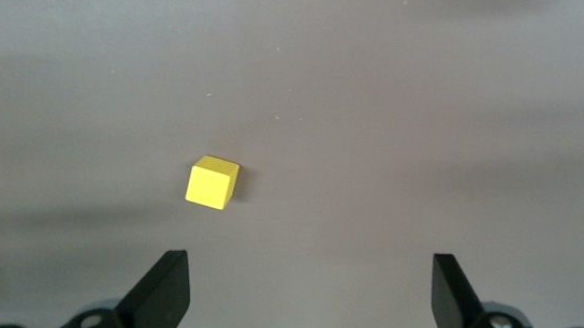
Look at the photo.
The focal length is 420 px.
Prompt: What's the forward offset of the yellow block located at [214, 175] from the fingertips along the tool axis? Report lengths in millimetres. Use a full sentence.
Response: Along the gripper's pointing direction, the yellow block located at [214, 175] lies ahead of the fingertips by 359 mm.

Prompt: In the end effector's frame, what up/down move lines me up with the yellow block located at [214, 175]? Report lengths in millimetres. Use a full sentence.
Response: The up/down move of the end effector in its own frame that lines it up with the yellow block located at [214, 175] is 61 mm down.

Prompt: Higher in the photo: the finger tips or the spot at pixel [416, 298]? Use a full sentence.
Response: The finger tips are higher in the photo.

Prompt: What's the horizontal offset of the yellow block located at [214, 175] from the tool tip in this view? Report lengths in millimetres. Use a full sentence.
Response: The left/right gap between the gripper fingers and the yellow block located at [214, 175] measures 148 mm left.

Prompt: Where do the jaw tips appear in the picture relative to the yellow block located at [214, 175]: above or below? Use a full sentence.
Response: The jaw tips appear below the yellow block located at [214, 175] in the picture.

